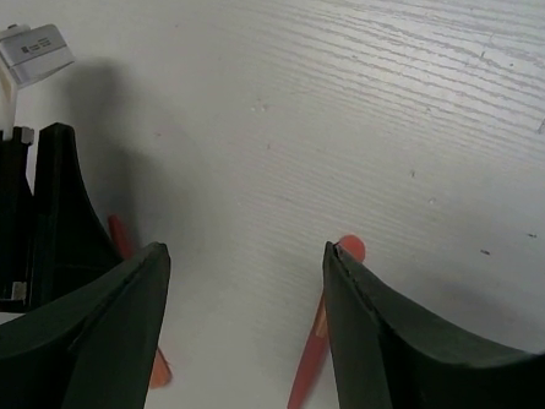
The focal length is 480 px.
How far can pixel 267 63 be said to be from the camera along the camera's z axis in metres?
0.271

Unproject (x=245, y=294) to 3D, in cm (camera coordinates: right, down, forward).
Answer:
(-1.6, 5.4, 29.0)

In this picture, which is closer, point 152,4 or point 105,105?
point 152,4

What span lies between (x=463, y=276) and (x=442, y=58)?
0.108 meters

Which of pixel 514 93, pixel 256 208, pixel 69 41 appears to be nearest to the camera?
pixel 514 93

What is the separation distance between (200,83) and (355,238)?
0.429 feet

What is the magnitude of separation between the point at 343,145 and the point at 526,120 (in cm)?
8.8

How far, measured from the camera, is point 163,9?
0.296m

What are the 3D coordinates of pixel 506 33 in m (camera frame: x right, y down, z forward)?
(0.109, -0.080, 0.223)

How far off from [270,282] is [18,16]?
0.268 meters

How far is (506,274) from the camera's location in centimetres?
23.2

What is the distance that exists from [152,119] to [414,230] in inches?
6.88

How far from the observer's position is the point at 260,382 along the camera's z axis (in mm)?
291

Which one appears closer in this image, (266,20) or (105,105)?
(266,20)

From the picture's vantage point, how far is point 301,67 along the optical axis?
0.264m

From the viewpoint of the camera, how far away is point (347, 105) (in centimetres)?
25.6

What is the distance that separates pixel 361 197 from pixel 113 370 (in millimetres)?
183

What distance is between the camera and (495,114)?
0.747 ft

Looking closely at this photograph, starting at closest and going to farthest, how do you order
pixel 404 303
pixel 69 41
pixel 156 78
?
pixel 404 303 < pixel 156 78 < pixel 69 41

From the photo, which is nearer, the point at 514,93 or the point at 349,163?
the point at 514,93

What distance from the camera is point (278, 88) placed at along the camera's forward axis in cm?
27.0

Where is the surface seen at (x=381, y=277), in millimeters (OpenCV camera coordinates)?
(58, 39, 256)

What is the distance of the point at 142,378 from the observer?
120mm
